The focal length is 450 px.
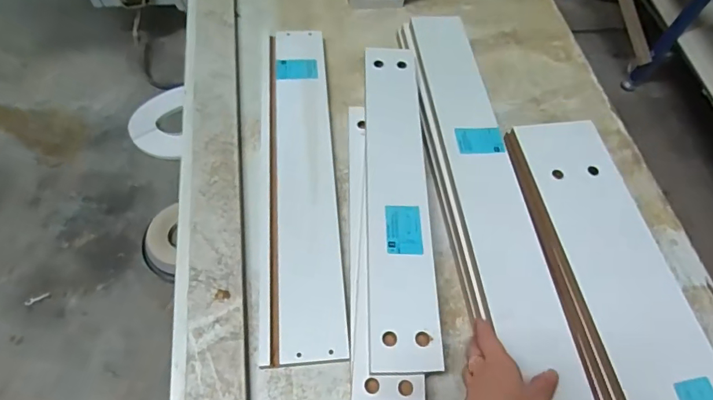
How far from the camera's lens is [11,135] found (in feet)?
5.56

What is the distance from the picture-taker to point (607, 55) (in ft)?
6.58

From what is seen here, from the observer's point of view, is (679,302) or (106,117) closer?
(679,302)

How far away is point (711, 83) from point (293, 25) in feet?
5.56

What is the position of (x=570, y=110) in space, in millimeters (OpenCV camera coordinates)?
(324, -136, 674)

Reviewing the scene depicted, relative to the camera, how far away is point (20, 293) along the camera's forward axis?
1.40m

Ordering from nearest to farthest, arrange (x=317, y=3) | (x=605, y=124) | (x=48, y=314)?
(x=605, y=124) < (x=317, y=3) < (x=48, y=314)

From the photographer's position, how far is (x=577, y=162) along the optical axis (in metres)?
0.56

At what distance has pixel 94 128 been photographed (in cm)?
175.2

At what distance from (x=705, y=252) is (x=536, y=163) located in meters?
1.77

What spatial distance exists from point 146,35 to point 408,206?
1789 mm

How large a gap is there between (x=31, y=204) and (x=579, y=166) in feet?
5.83

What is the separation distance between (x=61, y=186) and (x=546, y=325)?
65.51 inches

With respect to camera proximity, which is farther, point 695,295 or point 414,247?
point 695,295

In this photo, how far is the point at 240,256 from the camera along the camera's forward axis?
20.07 inches

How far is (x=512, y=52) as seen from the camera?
2.420 ft

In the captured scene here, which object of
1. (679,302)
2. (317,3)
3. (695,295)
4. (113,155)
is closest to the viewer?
(679,302)

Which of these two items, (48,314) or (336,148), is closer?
(336,148)

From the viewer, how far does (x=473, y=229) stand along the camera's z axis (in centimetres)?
55.8

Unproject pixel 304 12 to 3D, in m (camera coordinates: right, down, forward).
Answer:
(-0.087, -0.314, 0.747)

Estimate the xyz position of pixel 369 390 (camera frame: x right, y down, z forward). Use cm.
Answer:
(1.3, 18.6, 43.4)

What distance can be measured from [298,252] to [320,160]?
13.1cm

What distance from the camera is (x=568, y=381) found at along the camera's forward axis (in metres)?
0.45
